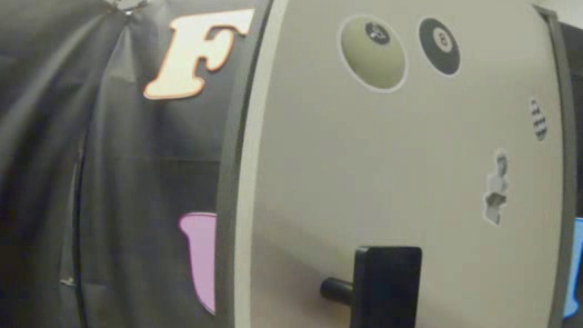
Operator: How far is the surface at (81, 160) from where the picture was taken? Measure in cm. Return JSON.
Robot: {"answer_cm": 85.2}
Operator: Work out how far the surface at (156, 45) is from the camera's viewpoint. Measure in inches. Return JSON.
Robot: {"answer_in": 35.1}
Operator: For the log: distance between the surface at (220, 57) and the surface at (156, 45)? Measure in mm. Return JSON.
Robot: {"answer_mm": 218}
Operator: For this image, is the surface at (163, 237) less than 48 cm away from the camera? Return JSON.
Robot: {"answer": false}
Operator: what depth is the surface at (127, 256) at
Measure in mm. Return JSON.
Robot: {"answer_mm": 809}
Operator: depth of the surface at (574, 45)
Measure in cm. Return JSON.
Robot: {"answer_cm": 75.0}
